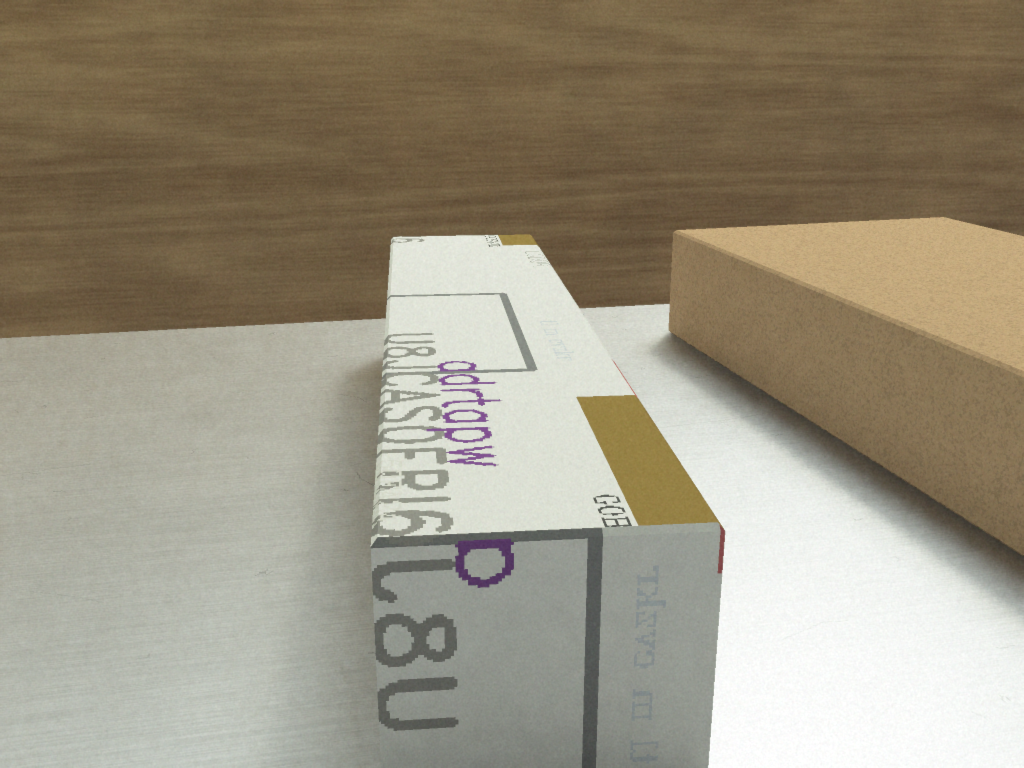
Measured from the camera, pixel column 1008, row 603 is 17.7 cm away.
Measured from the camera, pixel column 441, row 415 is 16.1 cm away.
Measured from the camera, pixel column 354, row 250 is 60.0 cm away.
